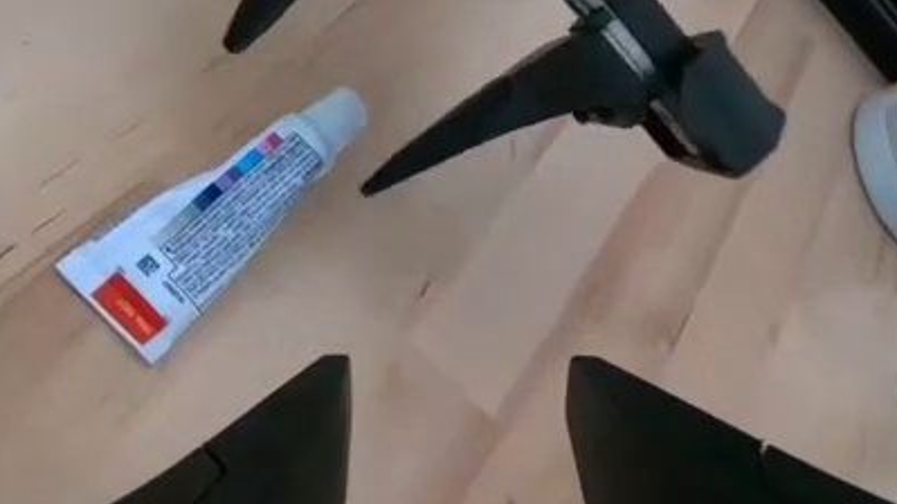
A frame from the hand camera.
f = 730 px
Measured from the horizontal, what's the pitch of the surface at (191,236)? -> 13 degrees
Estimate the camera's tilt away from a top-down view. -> 36 degrees
